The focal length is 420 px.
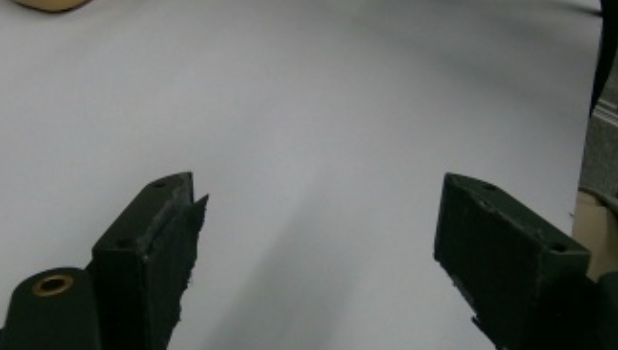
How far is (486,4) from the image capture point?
0.331m

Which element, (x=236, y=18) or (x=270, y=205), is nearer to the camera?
(x=270, y=205)

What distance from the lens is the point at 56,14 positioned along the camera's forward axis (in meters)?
0.241

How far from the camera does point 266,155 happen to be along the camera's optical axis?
0.217 m

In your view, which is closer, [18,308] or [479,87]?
[18,308]

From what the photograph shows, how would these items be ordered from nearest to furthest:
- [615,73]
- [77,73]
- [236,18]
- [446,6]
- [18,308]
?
[18,308] < [77,73] < [236,18] < [446,6] < [615,73]

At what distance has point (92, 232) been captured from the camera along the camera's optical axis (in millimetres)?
178

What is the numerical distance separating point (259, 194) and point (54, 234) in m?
0.093

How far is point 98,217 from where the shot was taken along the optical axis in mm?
182

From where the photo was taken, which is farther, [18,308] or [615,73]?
[615,73]

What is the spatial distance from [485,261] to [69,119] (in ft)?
0.669

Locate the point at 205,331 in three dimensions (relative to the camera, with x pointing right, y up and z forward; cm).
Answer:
(-4.2, -6.4, 16.6)

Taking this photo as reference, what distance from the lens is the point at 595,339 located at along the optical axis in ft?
0.222

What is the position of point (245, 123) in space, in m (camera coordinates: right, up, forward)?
(-0.035, 0.028, 0.226)

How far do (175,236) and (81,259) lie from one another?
4.56 inches

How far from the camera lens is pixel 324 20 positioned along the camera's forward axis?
28.5 cm

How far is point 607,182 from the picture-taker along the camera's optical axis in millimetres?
1067

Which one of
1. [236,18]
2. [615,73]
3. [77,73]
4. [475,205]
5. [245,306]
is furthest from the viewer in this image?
[615,73]

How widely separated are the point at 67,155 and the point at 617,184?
4.067ft

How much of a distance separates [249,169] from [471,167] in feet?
0.411

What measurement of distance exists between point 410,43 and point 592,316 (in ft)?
0.814

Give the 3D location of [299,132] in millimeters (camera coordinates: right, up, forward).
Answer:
(-6, 23, 229)

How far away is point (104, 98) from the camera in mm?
216
